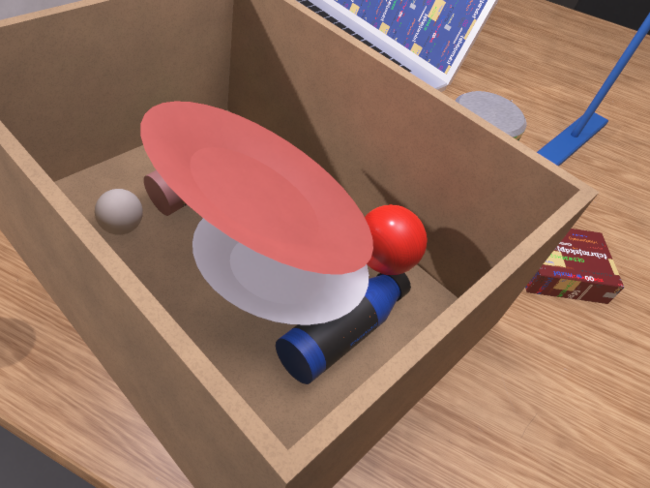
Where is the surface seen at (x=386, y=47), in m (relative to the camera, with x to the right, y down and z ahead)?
(0.089, -0.286, 0.800)

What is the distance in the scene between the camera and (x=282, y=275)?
455mm

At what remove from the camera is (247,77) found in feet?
1.962

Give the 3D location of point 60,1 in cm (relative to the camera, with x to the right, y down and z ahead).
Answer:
(-49.3, -45.1, 97.9)

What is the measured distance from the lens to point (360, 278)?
46.1 cm

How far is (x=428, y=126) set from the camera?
0.457m

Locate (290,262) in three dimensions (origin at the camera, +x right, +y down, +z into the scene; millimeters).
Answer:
(-22, 12, 336)

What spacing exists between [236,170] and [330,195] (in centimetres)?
8.8

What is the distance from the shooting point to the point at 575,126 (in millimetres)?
746

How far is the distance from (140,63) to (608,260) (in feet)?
1.642

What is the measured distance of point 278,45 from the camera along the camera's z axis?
539 millimetres

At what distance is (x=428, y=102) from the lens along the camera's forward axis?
446 millimetres

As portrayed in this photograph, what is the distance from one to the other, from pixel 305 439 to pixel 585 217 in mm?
522

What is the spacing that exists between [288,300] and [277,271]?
0.107ft

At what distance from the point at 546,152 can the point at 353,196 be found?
0.284m

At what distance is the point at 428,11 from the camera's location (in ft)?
2.486

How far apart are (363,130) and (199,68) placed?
0.201m

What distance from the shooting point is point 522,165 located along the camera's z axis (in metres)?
0.414
